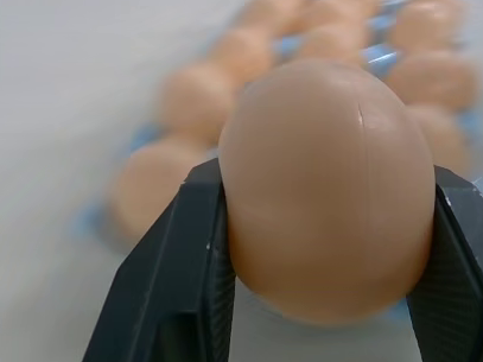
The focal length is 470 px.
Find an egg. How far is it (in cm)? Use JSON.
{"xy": [328, 177], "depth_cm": 7.0}
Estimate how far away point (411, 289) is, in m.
0.078
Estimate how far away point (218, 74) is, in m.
0.205
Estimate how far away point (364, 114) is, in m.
0.073
